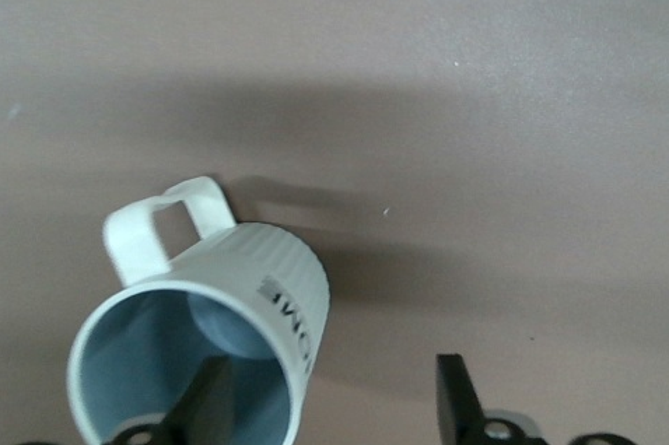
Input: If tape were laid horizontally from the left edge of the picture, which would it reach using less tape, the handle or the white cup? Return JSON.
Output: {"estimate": "the handle"}
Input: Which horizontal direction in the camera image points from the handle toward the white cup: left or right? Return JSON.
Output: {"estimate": "right"}
